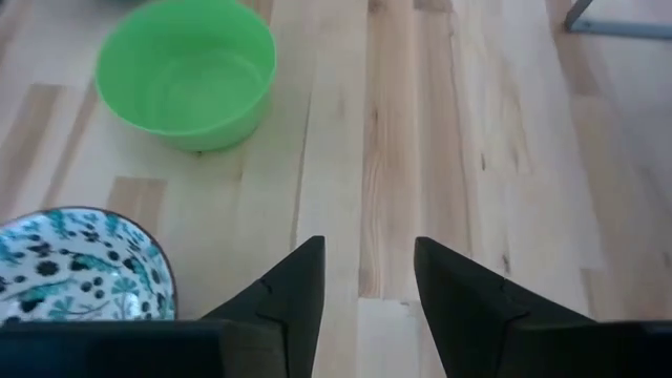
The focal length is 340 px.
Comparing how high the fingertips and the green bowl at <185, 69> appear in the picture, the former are lower.
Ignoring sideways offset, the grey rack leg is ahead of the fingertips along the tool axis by 0.257 meters.
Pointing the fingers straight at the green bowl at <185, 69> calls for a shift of 0.135 meters left and 0.052 meters up.
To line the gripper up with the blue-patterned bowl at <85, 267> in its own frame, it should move 0.160 meters left and 0.056 meters down.
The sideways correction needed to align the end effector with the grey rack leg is 0.215 meters right.
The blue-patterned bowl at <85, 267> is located 0.186 meters from the end effector's fingertips.
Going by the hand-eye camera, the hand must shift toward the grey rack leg up.
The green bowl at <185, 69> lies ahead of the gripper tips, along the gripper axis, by 0.196 meters.
